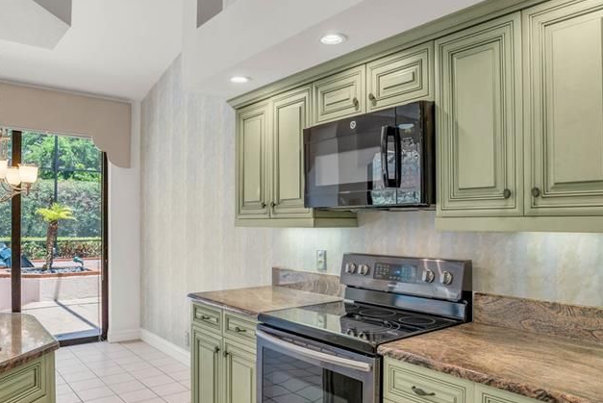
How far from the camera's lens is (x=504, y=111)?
1.78 metres

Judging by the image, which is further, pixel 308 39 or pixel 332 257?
pixel 332 257

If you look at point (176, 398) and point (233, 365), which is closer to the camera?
point (233, 365)

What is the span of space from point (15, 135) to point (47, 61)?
1034 millimetres

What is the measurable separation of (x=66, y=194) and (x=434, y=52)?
467 centimetres

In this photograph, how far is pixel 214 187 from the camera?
163 inches

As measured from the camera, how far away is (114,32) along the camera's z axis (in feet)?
13.9

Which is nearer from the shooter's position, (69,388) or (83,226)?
(69,388)

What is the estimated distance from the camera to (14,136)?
503cm

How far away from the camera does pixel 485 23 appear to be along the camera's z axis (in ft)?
6.06

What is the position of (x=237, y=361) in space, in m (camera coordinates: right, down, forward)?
(-0.35, 0.89, 2.58)

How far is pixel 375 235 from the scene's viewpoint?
266 cm

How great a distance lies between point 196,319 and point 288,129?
52.2 inches

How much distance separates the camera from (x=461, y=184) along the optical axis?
1.92m

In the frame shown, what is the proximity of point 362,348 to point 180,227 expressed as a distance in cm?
325

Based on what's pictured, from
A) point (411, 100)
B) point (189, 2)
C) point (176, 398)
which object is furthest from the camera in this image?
point (176, 398)

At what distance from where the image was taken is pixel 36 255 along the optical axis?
5181 mm

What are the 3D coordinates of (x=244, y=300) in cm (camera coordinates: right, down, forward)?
(-33, 59, 278)

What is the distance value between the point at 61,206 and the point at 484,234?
475 cm

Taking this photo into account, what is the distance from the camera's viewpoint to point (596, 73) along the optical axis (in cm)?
153

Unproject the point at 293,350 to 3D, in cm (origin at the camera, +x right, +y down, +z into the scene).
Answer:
(-3, 68, 211)

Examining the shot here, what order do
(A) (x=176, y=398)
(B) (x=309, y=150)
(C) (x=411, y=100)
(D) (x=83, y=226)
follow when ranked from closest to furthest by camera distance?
(C) (x=411, y=100) → (B) (x=309, y=150) → (A) (x=176, y=398) → (D) (x=83, y=226)

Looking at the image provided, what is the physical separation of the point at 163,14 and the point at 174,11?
108 mm
